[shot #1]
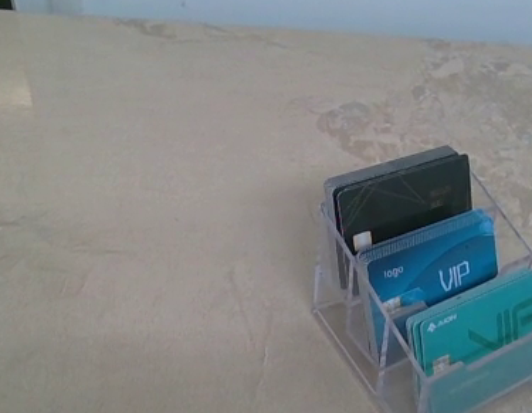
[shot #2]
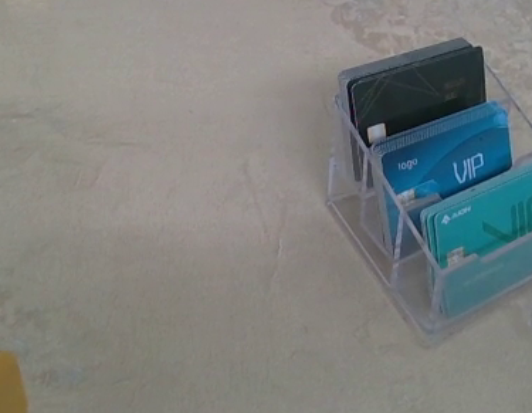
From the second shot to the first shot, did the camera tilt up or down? Up
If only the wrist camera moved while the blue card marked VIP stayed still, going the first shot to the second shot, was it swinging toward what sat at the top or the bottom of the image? The bottom
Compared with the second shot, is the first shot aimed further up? Yes
